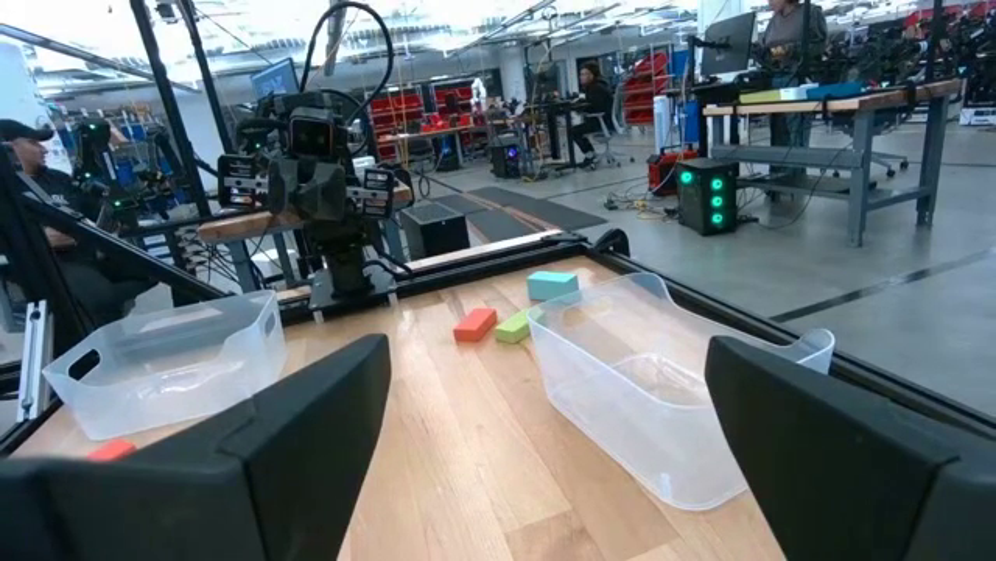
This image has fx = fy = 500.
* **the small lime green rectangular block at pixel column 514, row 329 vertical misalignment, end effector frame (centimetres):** down by 19.3
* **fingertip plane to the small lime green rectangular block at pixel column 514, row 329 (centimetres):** 39.7
